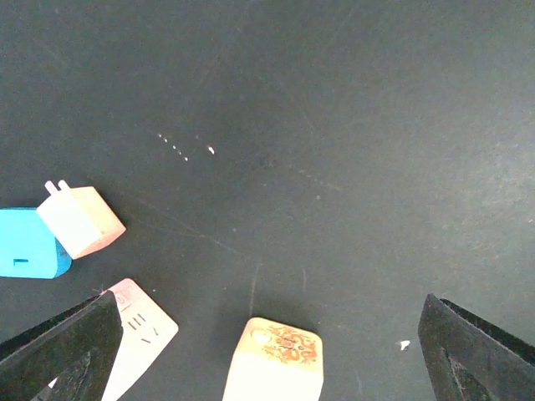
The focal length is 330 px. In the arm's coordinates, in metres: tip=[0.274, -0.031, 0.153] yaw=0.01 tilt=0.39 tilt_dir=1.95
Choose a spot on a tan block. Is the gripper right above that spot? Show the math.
Tan block: pixel (275, 362)
Going straight down, the gripper lands at: (301, 229)
Offset right in the image ≈ -0.012 m
Offset up in the image ≈ -0.075 m
Image right, in the arm's axes = (cos(yaw), sin(yaw)) = (cos(0.01), sin(0.01)) = (1.000, 0.010)
Image up, in the arm's axes = (-sin(yaw), cos(yaw)) = (-0.010, 1.000)
Move = offset right × image right + offset up × image up = -0.012 × (1.000, 0.010) + (-0.075) × (-0.010, 1.000) = (-0.011, -0.075) m
Target = tip + move = (0.274, -0.031) + (-0.011, -0.075) = (0.263, -0.106) m
Length of the move = √((-0.011)² + (-0.075)²) = 0.076 m
Lined up (within 0.02 m)? 0.076 ≥ 0.02, so no
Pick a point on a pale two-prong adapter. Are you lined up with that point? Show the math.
Pale two-prong adapter: pixel (80, 219)
Going straight down, the gripper lands at: (301, 229)
Offset right in the image ≈ -0.148 m
Offset up in the image ≈ 0.009 m
Image right, in the arm's axes = (cos(yaw), sin(yaw)) = (cos(0.01), sin(0.01)) = (1.000, 0.010)
Image up, in the arm's axes = (-sin(yaw), cos(yaw)) = (-0.010, 1.000)
Move = offset right × image right + offset up × image up = -0.148 × (1.000, 0.010) + 0.009 × (-0.010, 1.000) = (-0.148, 0.008) m
Target = tip + move = (0.274, -0.031) + (-0.148, 0.008) = (0.126, -0.023) m
Length of the move = √((-0.148)² + 0.008²) = 0.148 m
Lined up (within 0.02 m)? 0.148 ≥ 0.02, so no
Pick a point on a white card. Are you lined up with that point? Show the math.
White card: pixel (140, 328)
Going straight down, the gripper lands at: (301, 229)
Offset right in the image ≈ -0.112 m
Offset up in the image ≈ -0.070 m
Image right, in the arm's axes = (cos(yaw), sin(yaw)) = (cos(0.01), sin(0.01)) = (1.000, 0.010)
Image up, in the arm's axes = (-sin(yaw), cos(yaw)) = (-0.010, 1.000)
Move = offset right × image right + offset up × image up = -0.112 × (1.000, 0.010) + (-0.070) × (-0.010, 1.000) = (-0.111, -0.071) m
Target = tip + move = (0.274, -0.031) + (-0.111, -0.071) = (0.163, -0.102) m
Length of the move = √((-0.111)² + (-0.071)²) = 0.132 m
Lined up (within 0.02 m)? 0.132 ≥ 0.02, so no
